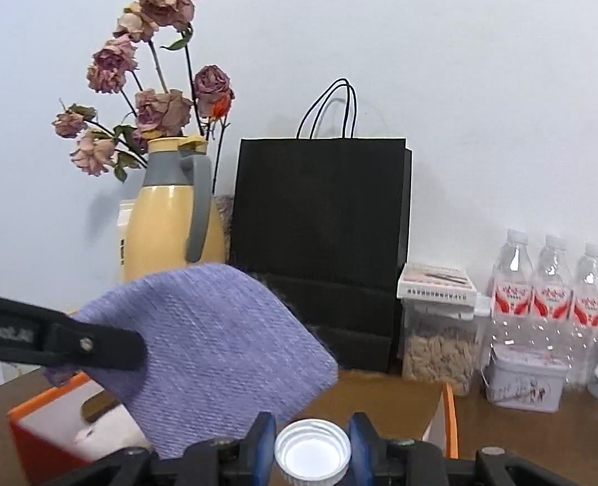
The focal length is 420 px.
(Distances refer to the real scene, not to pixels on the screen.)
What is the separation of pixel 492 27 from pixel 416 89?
0.589 feet

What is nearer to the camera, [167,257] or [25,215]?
[167,257]

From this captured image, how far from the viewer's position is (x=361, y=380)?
0.391m

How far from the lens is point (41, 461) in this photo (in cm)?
23.7

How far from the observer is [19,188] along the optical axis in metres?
0.997

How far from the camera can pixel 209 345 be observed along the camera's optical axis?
18.7 centimetres

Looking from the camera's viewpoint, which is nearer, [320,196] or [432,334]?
[432,334]

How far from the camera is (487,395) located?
484 millimetres

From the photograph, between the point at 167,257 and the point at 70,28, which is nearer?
the point at 167,257

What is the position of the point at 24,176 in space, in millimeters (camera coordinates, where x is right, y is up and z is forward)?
(-770, 227, 985)

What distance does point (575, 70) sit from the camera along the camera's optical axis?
521mm

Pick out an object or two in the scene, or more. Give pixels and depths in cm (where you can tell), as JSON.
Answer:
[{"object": "box", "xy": [448, 424], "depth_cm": 28.8}, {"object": "small tin", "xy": [523, 385], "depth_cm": 45.5}, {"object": "pouch", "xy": [222, 357], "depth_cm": 18.7}, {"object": "clear food container", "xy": [439, 346]}, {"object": "white screw cap", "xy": [312, 453], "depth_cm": 11.9}]

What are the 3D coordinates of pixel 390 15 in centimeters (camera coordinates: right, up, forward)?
(14.8, 39.7, 62.4)

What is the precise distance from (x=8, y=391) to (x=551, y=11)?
997mm

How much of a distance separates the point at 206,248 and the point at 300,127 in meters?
0.298

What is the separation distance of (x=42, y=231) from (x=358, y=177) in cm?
86.4

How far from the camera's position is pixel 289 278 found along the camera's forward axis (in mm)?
596

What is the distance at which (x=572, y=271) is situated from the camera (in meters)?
0.542
